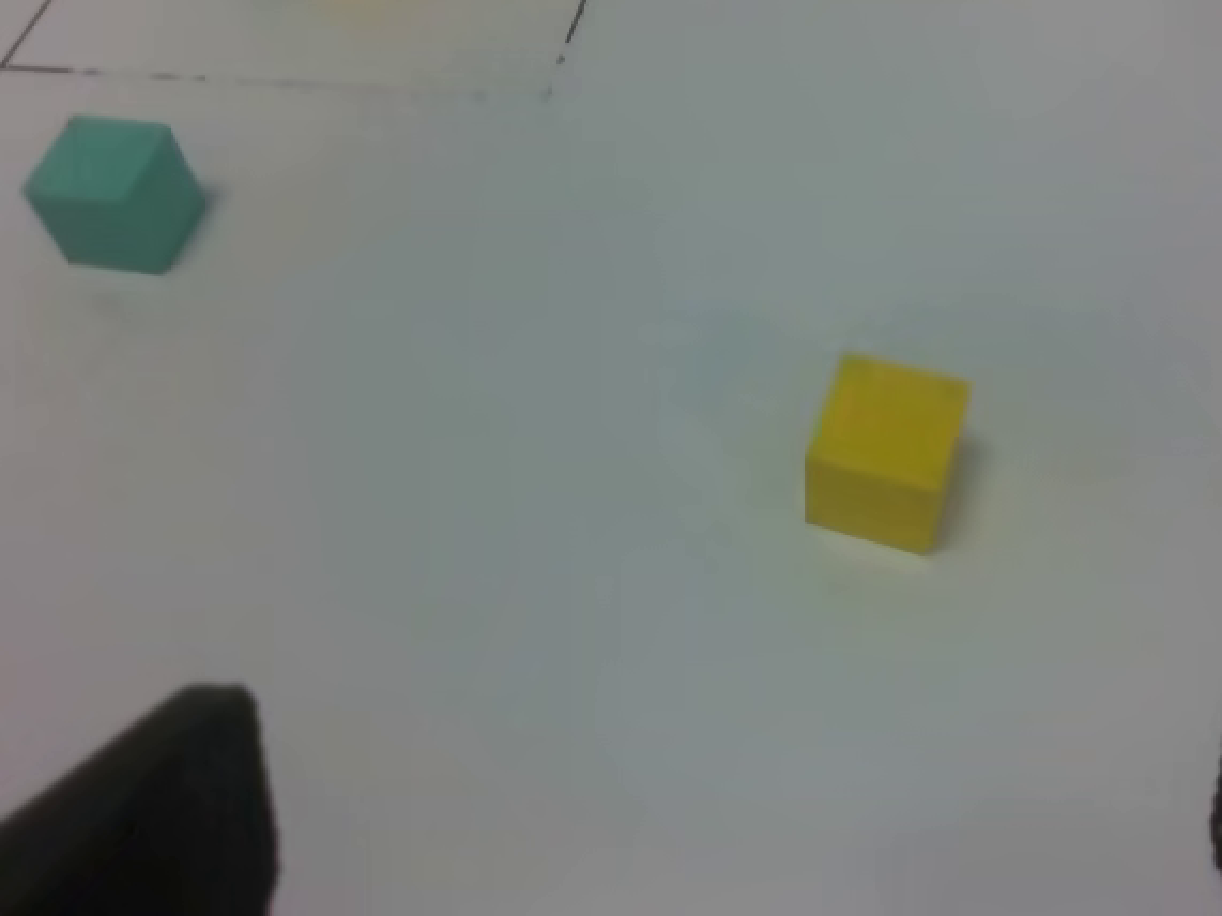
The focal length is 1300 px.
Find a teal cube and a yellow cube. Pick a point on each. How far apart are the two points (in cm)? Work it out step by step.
Teal cube: at (114, 191), depth ≈ 45.5 cm
Yellow cube: at (887, 450), depth ≈ 37.2 cm
Gap in the image plane ≈ 26.9 cm
Depth gap = 45.5 - 37.2 = 8.3 cm
Straight-line distance = √(gap in the image plane² + depth gap²) = √(26.9² + 8.3²) = 28.2 cm
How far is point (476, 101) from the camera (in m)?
0.529
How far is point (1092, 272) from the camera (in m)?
0.455
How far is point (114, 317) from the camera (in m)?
0.464
